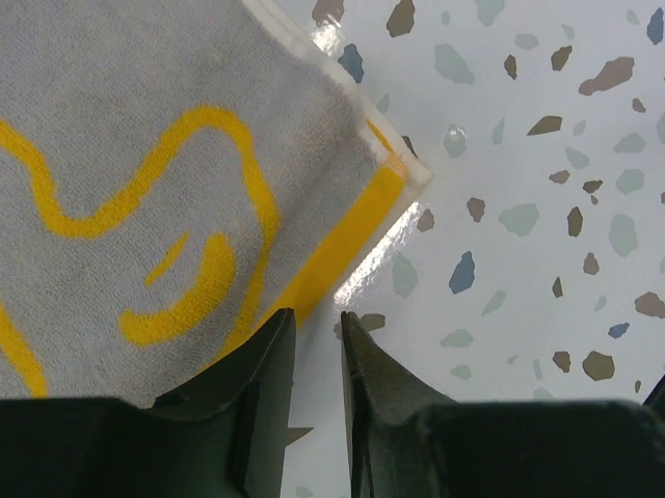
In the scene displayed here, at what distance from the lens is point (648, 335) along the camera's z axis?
20.4 cm

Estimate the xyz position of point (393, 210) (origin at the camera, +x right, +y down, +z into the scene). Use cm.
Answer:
(2.4, -1.8, 17.7)

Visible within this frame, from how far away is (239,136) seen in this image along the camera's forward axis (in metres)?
0.158

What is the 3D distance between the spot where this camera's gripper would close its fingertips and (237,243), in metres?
0.041

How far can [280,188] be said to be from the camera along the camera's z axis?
159 mm

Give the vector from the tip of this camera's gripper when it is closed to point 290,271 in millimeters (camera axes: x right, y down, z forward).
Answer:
(-12, -17, 19)

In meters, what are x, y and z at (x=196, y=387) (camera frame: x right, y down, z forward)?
(-0.028, 0.027, 0.080)

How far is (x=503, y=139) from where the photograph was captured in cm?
18.2

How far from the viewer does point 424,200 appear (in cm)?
17.9

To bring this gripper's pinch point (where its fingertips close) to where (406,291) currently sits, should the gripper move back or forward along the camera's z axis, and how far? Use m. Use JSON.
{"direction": "forward", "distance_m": 0.033}

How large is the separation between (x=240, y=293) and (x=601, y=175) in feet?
0.574

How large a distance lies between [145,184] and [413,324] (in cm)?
12.6

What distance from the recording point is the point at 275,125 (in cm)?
16.1

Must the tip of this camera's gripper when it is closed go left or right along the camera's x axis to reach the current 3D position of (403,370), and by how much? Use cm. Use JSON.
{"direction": "right", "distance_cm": 2.3}

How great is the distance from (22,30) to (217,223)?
100 millimetres

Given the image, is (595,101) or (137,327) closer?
(137,327)

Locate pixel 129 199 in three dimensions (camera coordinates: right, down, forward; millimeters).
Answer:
(-81, -20, 155)

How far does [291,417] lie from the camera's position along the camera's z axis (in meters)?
0.178

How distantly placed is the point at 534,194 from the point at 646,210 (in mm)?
62

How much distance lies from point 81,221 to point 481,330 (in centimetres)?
17.6

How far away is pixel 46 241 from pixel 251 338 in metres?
0.101

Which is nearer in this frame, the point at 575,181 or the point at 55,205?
the point at 55,205

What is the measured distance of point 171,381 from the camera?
0.156m

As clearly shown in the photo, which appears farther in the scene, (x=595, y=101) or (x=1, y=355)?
(x=595, y=101)

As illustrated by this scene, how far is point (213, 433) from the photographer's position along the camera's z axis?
0.056 meters
